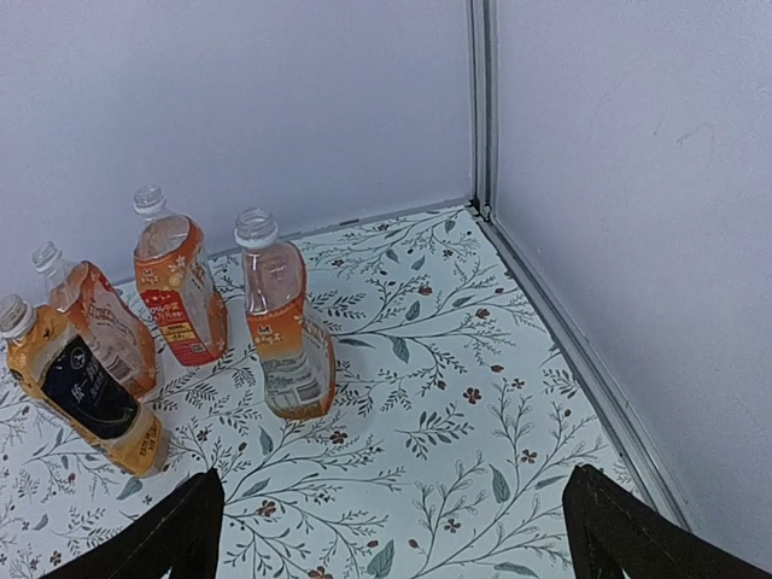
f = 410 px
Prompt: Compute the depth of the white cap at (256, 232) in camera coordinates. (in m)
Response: Approx. 0.268 m.

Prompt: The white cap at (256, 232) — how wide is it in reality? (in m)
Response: Approx. 0.029 m.

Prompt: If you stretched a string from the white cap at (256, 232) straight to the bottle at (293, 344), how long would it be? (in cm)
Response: Approx. 8.1 cm.

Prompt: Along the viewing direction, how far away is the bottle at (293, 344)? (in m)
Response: Approx. 0.278 m.

